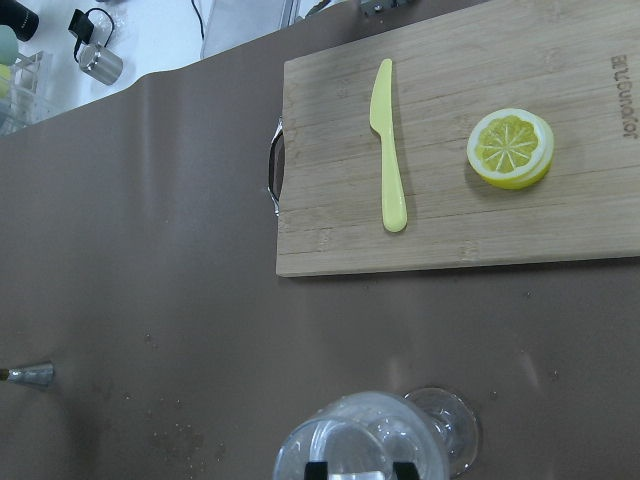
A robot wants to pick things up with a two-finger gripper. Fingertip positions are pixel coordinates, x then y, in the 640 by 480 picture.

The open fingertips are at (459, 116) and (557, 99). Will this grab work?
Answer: No

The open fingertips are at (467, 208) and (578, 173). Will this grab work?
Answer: No

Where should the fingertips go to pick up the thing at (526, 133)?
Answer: [[458, 167], [567, 135]]

